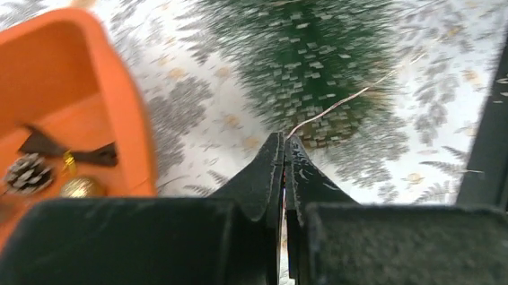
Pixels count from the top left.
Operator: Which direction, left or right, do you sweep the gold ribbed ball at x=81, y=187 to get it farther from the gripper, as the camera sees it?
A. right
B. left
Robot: B
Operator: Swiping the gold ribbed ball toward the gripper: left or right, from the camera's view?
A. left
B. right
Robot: B
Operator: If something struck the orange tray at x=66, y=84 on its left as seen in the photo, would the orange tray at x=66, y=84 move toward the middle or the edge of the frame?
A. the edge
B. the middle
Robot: B
